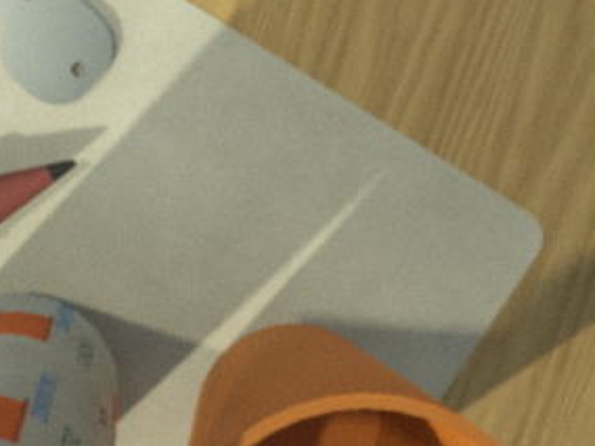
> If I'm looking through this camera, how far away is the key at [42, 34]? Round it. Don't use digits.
Thirty-one centimetres
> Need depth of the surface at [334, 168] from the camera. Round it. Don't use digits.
Thirty-three centimetres
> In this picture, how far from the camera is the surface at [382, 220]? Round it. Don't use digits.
Thirty-three centimetres
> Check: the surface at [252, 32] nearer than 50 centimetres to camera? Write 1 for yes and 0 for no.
1
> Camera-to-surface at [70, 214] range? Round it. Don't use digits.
Thirty-two centimetres
